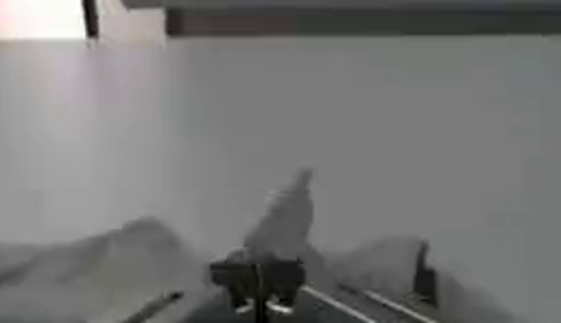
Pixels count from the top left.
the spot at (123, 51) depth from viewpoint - 0.678 meters
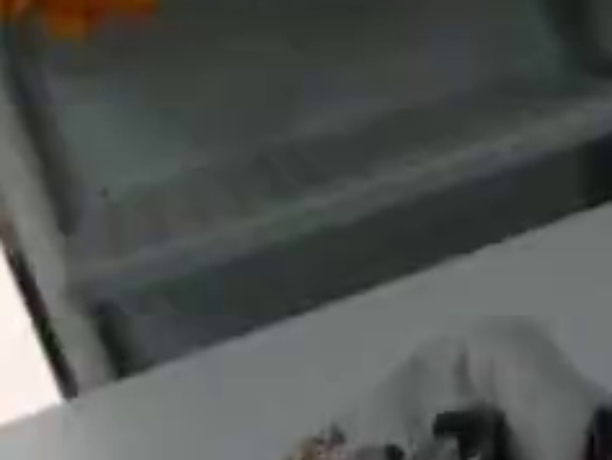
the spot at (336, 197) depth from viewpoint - 1.119 meters
